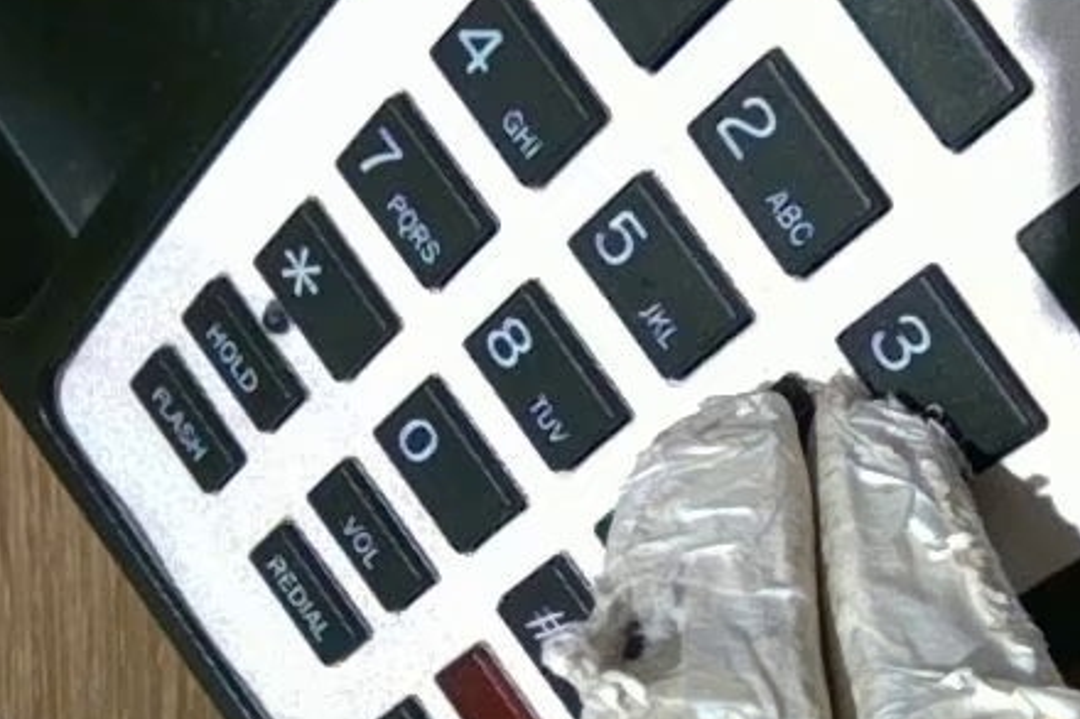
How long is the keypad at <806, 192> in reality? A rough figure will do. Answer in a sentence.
The physical length of the keypad at <806, 192> comes to roughly 14 mm.
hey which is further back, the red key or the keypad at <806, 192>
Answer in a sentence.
Between the red key and the keypad at <806, 192>, the one lying at greater depth is the red key.
